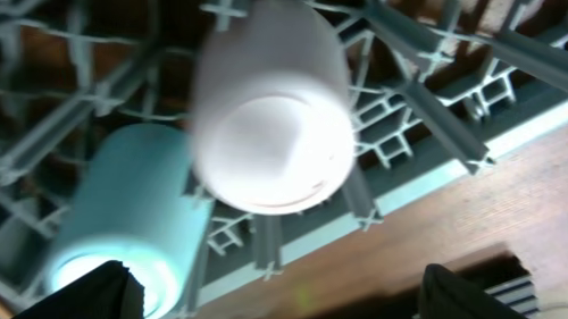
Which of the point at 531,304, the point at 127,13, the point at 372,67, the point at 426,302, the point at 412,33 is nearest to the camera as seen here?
the point at 426,302

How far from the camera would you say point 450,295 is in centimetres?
8.1

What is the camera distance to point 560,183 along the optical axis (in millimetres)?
281

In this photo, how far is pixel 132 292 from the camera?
9.8 cm

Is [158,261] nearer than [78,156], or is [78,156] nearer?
[158,261]

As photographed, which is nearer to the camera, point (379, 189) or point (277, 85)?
point (277, 85)

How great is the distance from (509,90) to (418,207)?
4.21 inches

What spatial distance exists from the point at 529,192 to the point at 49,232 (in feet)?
1.159

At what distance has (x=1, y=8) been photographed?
17.4cm

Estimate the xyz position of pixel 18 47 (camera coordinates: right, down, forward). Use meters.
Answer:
(-0.143, -0.061, 0.191)

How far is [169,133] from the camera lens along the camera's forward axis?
20.3 cm

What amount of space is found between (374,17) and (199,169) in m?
0.115

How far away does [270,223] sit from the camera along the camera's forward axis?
0.183 m

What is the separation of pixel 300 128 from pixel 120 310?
72mm

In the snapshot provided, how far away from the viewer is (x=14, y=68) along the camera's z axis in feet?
0.632

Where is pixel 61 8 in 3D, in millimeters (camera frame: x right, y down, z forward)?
(-117, -79, 186)

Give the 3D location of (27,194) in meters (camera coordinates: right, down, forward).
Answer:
(-0.172, 0.024, 0.240)

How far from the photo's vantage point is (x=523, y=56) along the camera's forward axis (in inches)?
7.10

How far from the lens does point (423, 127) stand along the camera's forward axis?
241mm

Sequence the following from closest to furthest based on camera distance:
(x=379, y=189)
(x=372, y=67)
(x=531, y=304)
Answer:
(x=372, y=67), (x=379, y=189), (x=531, y=304)

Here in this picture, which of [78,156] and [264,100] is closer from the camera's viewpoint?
[264,100]

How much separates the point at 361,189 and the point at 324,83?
73 mm

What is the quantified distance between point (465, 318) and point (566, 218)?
0.295m
